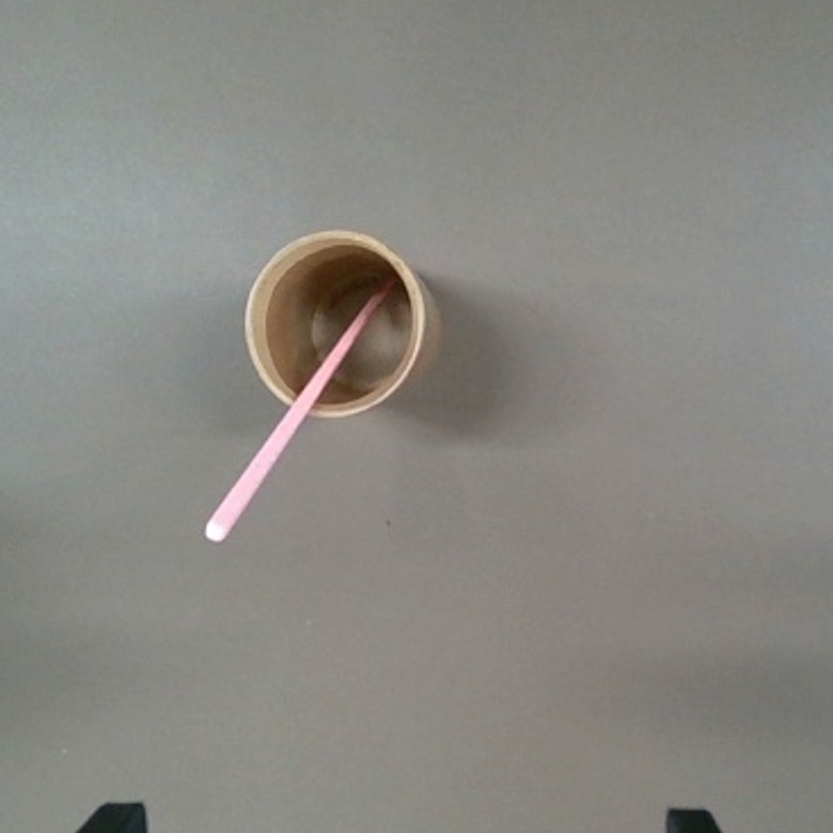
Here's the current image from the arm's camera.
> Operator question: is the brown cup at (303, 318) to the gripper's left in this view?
yep
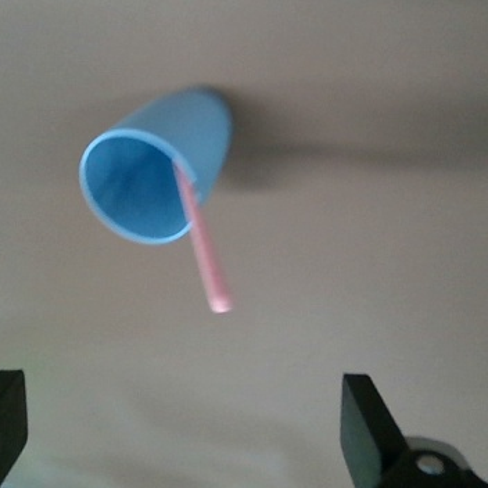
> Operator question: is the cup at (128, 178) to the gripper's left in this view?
yep
